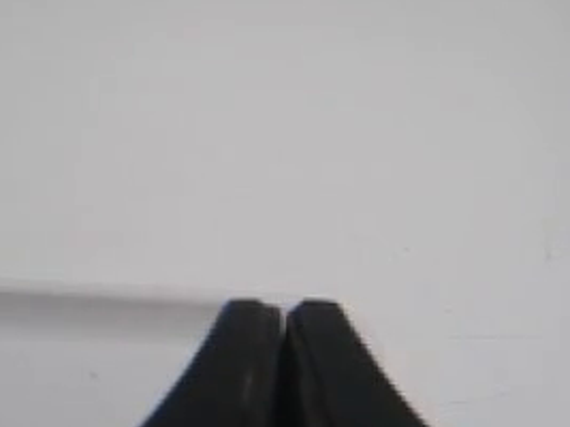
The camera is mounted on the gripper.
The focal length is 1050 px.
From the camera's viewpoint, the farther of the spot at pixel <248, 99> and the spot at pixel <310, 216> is the spot at pixel <248, 99>.
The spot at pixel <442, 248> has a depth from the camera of 0.432 meters.
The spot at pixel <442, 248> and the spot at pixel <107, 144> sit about 0.161 meters from each other.
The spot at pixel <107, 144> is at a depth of 0.483 meters.
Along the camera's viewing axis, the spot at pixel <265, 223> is 0.440 meters out.
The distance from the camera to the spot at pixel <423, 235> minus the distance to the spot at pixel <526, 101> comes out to -0.092 meters.
